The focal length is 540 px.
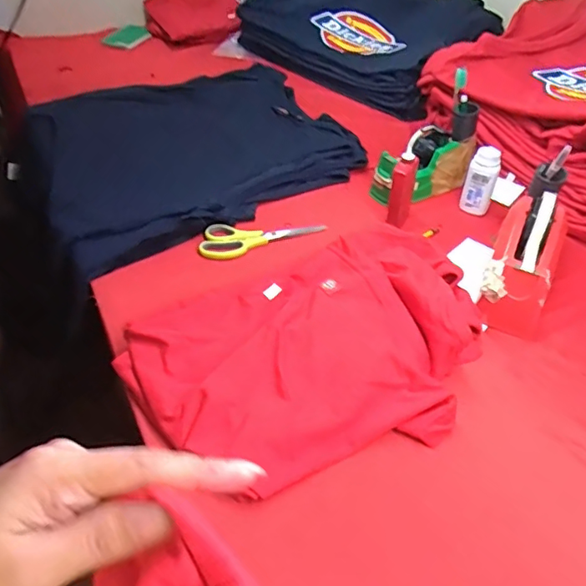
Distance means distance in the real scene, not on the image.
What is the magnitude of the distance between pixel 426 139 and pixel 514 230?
0.248m

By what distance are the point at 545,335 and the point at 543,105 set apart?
0.385 m

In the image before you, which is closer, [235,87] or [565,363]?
[565,363]

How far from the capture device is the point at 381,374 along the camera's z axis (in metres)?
0.565

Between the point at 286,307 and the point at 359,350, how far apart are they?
0.107 meters

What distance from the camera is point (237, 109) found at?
1023 millimetres

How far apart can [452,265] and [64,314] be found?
67.9 centimetres

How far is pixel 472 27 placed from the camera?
1.170m

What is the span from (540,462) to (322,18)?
1117 mm

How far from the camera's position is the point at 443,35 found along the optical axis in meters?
1.176

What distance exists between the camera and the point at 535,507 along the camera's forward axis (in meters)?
0.522

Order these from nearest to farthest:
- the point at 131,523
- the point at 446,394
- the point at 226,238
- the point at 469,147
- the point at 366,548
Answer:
the point at 131,523
the point at 366,548
the point at 446,394
the point at 226,238
the point at 469,147

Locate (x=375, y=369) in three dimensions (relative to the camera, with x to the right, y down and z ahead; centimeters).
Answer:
(8.6, 8.0, 56.7)

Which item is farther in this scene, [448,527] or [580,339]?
[580,339]

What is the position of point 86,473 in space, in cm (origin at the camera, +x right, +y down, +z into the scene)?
(-8.0, 7.0, 21.0)

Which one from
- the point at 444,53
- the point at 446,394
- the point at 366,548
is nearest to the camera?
the point at 366,548

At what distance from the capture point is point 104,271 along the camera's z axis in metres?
0.725

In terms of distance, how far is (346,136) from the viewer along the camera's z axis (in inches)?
37.95

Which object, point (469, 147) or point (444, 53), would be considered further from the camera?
point (444, 53)

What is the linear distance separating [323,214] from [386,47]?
1.922 ft

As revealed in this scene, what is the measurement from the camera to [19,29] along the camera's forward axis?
4.551 feet

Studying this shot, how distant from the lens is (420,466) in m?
0.538

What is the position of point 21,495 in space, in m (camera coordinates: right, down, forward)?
(-0.101, 0.076, 0.202)
